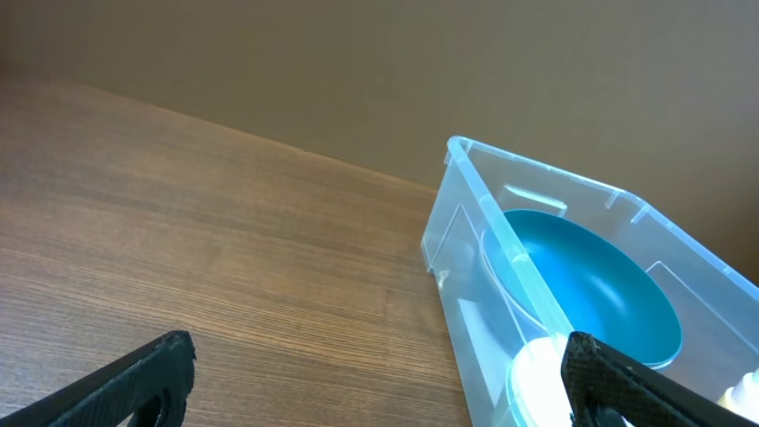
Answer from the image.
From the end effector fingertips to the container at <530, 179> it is forty-three centimetres.
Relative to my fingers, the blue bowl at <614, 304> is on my right.
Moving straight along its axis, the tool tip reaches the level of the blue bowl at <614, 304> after twenty-six centimetres.
